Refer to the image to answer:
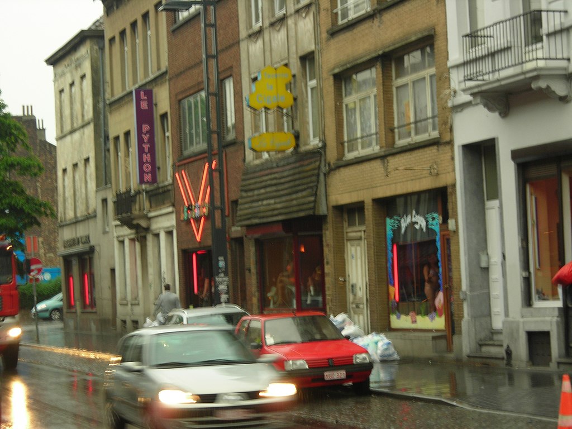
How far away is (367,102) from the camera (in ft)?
78.1

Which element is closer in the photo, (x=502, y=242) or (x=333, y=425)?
(x=333, y=425)

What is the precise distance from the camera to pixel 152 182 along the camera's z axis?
36.8m

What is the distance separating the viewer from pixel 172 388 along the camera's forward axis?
10469 millimetres

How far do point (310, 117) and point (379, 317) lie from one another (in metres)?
5.96

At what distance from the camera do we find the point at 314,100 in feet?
86.1

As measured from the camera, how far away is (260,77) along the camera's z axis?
26406 millimetres

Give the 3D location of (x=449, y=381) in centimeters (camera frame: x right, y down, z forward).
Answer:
(272, 278, 1683)

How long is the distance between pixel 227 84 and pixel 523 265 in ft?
49.9

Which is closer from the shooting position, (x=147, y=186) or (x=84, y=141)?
(x=147, y=186)

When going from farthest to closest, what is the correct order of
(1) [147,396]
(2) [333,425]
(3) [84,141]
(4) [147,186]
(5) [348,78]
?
(3) [84,141] → (4) [147,186] → (5) [348,78] → (2) [333,425] → (1) [147,396]

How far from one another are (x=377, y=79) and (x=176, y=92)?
13.6 meters

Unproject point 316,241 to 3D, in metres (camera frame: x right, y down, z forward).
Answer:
(0.81, 0.70, 26.75)

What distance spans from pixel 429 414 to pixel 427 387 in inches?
98.9

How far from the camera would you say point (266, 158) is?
2866cm

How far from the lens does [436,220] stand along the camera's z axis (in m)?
21.5

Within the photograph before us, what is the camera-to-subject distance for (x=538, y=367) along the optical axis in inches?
693

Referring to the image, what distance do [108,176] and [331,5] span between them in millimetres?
21510

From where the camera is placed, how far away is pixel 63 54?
4938 centimetres

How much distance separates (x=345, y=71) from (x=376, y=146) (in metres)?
2.22

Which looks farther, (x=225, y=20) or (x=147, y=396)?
(x=225, y=20)

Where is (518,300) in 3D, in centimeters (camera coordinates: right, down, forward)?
(422, 156, 1833)

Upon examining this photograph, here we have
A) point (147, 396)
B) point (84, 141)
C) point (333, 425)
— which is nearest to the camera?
point (147, 396)
